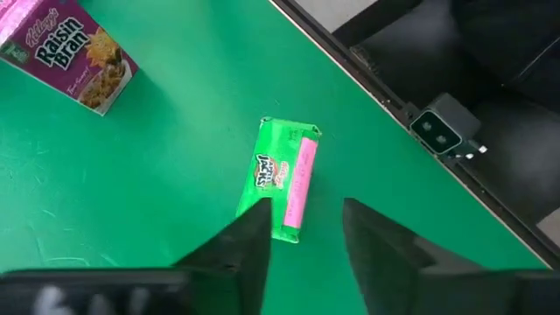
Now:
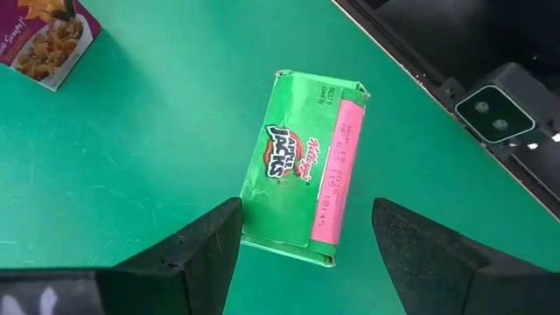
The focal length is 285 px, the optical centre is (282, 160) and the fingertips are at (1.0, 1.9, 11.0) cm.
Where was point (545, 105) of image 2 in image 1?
[469, 125]
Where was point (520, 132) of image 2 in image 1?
[454, 145]
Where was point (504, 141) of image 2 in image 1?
[447, 152]
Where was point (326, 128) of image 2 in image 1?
[293, 155]
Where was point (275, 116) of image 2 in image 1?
[261, 148]
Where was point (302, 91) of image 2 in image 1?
[277, 133]
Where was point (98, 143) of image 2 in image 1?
[134, 155]
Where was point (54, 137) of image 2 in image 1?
[102, 151]
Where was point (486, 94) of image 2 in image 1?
[428, 117]
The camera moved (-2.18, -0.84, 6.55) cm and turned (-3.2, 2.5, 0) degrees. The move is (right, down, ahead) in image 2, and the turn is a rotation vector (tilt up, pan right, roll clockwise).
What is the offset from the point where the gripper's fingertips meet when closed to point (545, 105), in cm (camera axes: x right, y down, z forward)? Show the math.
Match in image 1: (469, 125)
Lens distortion: small
With the camera's turn undone = (469, 125) rotated by (3.2, -2.5, 0) degrees = (453, 110)
Shift in x = 453 - 545 = -92 px
Pixels from centre = 453 - 282 = 171 px
Depth = (focal length * move right - pixels from centre * move ahead) / shift = (285 * (-2.18) - 171 * 6.55) / (-92) = (-621.3 - 1120.05) / (-92) = -1741.35 / (-92) = 18.9 cm
Right of the camera: about 17.7 cm
Down from the camera: about -3.7 cm
Offset = (right, down, depth) - fingertips = (17.7, -3.7, 18.9) - (1.0, 1.9, 11.0) = (16.7, -5.6, 7.9) cm
Would the fingertips close on that exact spot? no
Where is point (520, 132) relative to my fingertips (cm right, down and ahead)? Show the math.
Match in image 1: (454, 145)
Lens distortion: small
With the camera's turn undone = (454, 145) rotated by (3.2, -2.5, 0) degrees = (438, 130)
Shift in x = 438 - 520 = -82 px
Pixels from centre = 438 - 282 = 156 px
Depth = (focal length * move right - pixels from centre * move ahead) / shift = (285 * (-2.18) - 156 * 6.55) / (-82) = (-621.3 - 1021.8) / (-82) = -1643.1 / (-82) = 20.0 cm
Right of the camera: about 17.0 cm
Down from the camera: about -2.0 cm
Offset = (right, down, depth) - fingertips = (17.0, -2.0, 20.0) - (1.0, 1.9, 11.0) = (16.0, -3.9, 9.0) cm
Would the fingertips close on that exact spot? no
